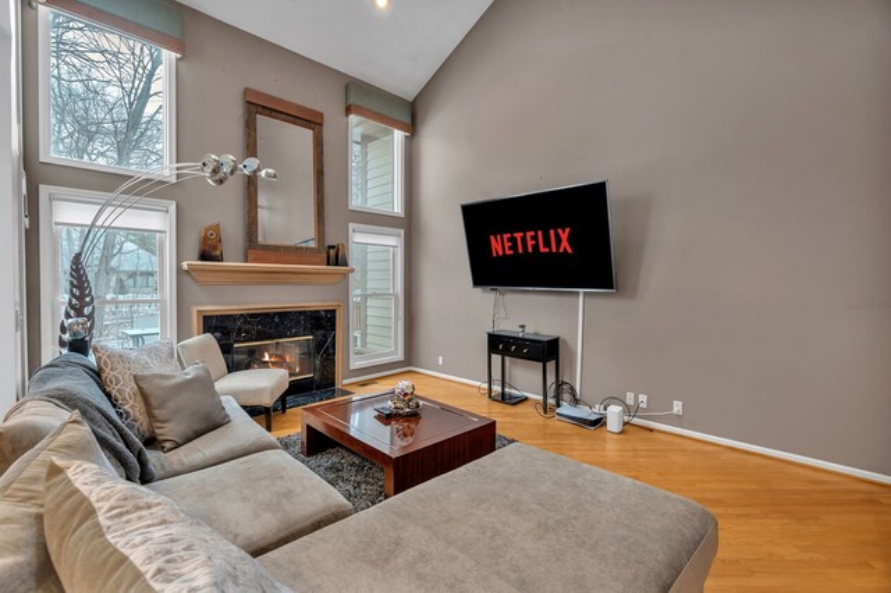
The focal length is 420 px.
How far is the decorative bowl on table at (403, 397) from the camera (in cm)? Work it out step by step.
Endpoints: (405, 380), (405, 415)
True size ≈ 24.4 cm
Apparent size = 415 - 380 = 35 px
Distance = focal length * true size / apparent size = 420 * 24.4 / 35 = 292.8 cm
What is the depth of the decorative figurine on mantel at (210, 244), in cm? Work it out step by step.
Endpoints: (212, 223), (212, 261)
True size ≈ 34.7 cm
Apparent size = 261 - 223 = 38 px
Distance = focal length * true size / apparent size = 420 * 34.7 / 38 = 383.5 cm
